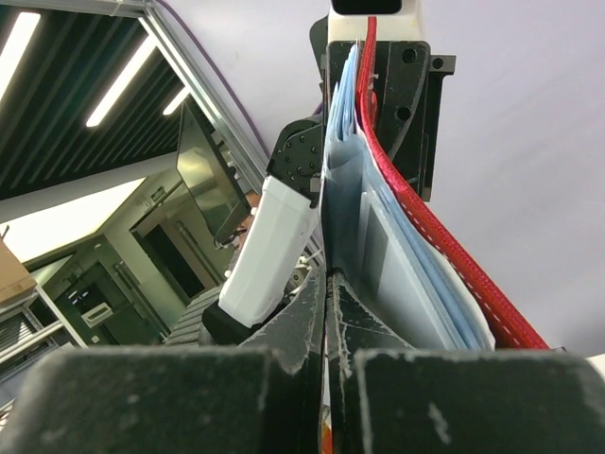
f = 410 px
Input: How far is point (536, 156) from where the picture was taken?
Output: Point (536, 156) is at a depth of 22.4 inches.
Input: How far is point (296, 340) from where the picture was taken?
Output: Point (296, 340) is at a depth of 3.2 inches.
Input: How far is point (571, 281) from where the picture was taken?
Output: Point (571, 281) is at a depth of 23.8 inches.
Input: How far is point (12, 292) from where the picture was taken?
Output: Point (12, 292) is at a depth of 119.5 inches.
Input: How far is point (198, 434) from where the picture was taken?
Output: Point (198, 434) is at a depth of 1.2 inches.
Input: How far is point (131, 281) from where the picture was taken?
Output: Point (131, 281) is at a depth of 194.7 inches.
